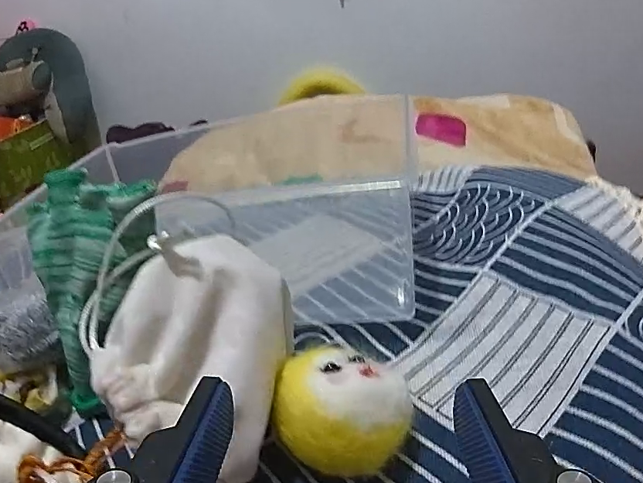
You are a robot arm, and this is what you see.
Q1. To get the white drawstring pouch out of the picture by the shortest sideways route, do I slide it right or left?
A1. left

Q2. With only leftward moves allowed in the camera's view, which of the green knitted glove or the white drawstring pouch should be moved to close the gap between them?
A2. the white drawstring pouch

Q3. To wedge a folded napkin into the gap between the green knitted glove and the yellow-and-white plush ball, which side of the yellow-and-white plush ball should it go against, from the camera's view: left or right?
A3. left

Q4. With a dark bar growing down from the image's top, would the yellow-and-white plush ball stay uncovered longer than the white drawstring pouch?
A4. yes

